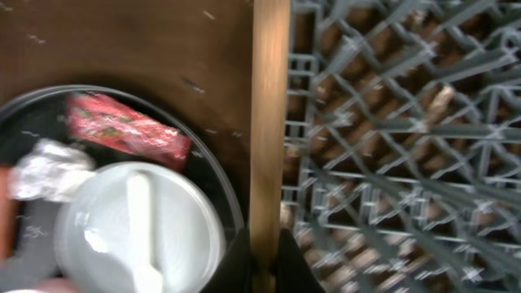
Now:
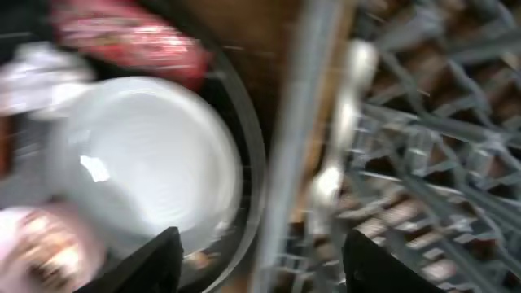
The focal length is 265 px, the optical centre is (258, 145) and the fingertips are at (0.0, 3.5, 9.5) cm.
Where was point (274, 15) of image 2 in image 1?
[238, 105]
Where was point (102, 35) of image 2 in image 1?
[104, 129]
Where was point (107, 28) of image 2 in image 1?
[108, 124]
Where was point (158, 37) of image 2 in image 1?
[148, 129]
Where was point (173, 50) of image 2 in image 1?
[160, 138]
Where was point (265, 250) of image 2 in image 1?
out of view
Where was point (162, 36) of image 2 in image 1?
[151, 128]
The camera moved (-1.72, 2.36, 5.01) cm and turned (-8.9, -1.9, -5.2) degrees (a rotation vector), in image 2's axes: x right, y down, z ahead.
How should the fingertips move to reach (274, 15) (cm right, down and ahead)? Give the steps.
In image 1: (238, 105)
Lens distortion: small
With the camera's turn undone = (238, 105) rotated by (8.9, 1.9, 5.2) degrees = (252, 60)
Disparity in y = 60 - 15 = 45 px
Pixels from centre = 60 - 145 = -85 px
Depth = (focal length × move down - pixels from centre × move ahead) / disparity = (265 × 2.36 - (-85) × 5.01) / 45 = (625.4 - (-425.85)) / 45 = 1051.25 / 45 = 23.4 cm
Right of the camera = (x - centre x) × depth / focal length = (274 - 258) × 23.4 / 265 = 1.4 cm
Down from the camera = (y - centre y) × depth / focal length = (15 - 145) × 23.4 / 265 = -11.5 cm
Offset = (right, down, depth) - fingertips = (1.4, -11.5, 23.4) - (0.0, 3.5, 9.5) = (1.4, -15.0, 13.9) cm
If I closed now, would that point be between the fingertips? no
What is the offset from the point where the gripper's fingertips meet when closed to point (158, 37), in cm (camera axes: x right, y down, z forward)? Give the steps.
In image 1: (148, 129)
Lens distortion: small
With the camera's turn undone = (148, 129) rotated by (8.9, 1.9, 5.2) degrees = (159, 78)
Disparity in y = 78 - 37 = 41 px
Pixels from centre = 78 - 145 = -67 px
Depth = (focal length × move down - pixels from centre × move ahead) / disparity = (265 × 2.36 - (-67) × 5.01) / 41 = (625.4 - (-335.67)) / 41 = 961.07 / 41 = 23.4 cm
Right of the camera = (x - centre x) × depth / focal length = (158 - 258) × 23.4 / 265 = -8.8 cm
Down from the camera = (y - centre y) × depth / focal length = (37 - 145) × 23.4 / 265 = -9.5 cm
Offset = (right, down, depth) - fingertips = (-8.8, -9.5, 23.4) - (0.0, 3.5, 9.5) = (-8.8, -13.0, 13.9) cm
If I closed now, would that point be between the fingertips? no
